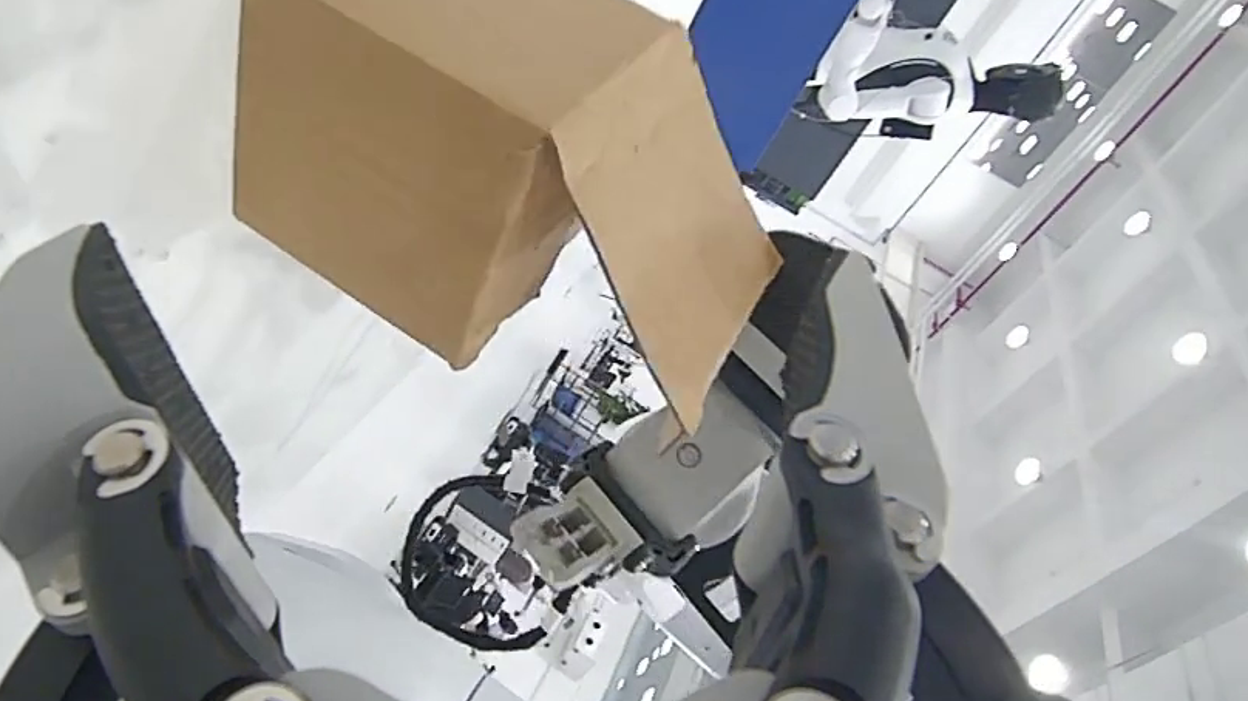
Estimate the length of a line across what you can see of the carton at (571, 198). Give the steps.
Actual span ≈ 15.5 cm
Edge pixels: (239, 27), (758, 294)
Apparent span = √((758 - 239)² + (294 - 27)²) = 584 px
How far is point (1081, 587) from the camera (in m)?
5.151
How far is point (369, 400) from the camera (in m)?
0.460
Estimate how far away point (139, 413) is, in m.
0.084
